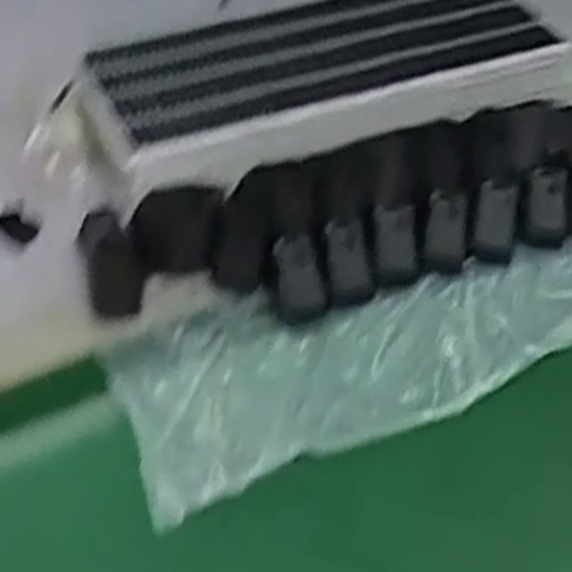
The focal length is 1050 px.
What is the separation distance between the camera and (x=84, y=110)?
91.3cm

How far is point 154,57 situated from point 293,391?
37.3 centimetres

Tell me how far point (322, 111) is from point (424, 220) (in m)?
0.134

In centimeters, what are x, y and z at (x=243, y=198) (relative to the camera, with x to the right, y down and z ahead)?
(-3.6, -7.4, 88.5)

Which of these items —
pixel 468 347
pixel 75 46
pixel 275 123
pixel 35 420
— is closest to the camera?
pixel 35 420

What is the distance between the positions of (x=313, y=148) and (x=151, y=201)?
0.519ft

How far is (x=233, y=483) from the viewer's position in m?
0.719

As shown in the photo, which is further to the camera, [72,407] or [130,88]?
[130,88]

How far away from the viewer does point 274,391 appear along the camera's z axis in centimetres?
79.1

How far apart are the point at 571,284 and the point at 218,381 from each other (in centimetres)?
31.6

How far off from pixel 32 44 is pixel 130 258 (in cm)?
91.6

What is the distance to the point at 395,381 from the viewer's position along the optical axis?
81.0cm

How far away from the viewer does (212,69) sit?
963mm

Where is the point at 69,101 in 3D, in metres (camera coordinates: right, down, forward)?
(-0.191, -0.163, 0.911)

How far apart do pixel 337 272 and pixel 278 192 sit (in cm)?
8.5

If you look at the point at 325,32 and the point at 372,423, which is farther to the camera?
the point at 325,32

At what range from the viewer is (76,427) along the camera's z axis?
0.719 meters

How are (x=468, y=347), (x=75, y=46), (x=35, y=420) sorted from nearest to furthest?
(x=35, y=420)
(x=468, y=347)
(x=75, y=46)

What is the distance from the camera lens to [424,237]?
35.66 inches

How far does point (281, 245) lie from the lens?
0.873 metres

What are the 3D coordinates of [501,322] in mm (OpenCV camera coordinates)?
(174, 30, 866)

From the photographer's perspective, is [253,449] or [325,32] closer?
[253,449]

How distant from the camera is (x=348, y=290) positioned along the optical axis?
2.846ft
